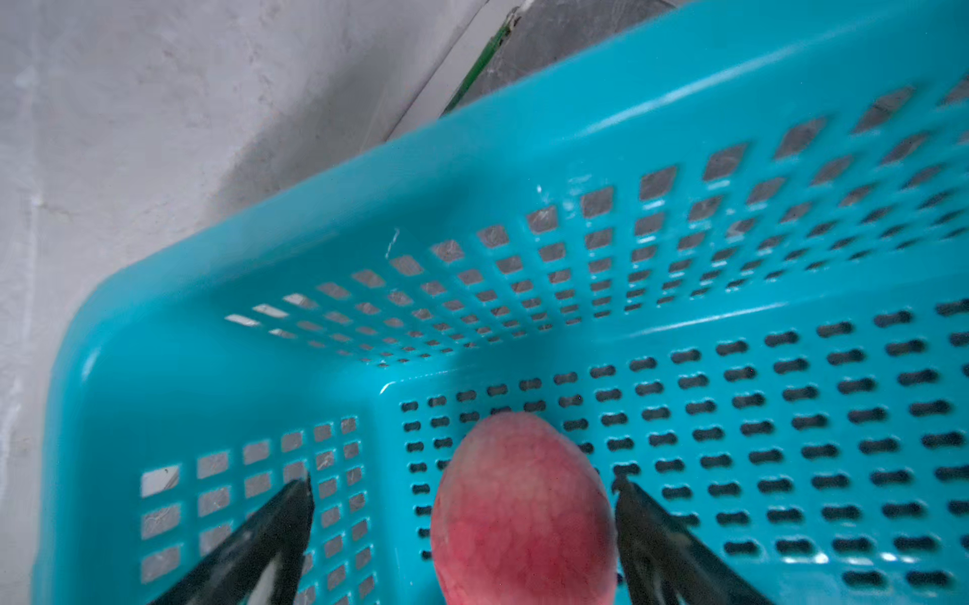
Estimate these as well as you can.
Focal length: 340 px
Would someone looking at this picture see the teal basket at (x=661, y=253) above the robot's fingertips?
yes
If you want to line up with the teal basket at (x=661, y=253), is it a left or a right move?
right
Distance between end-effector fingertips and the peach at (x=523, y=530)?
roughly 0.6 in
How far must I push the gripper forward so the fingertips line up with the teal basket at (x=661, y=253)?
roughly 0.9 in
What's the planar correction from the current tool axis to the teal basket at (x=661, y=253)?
right 2.0 in, up 2.3 in
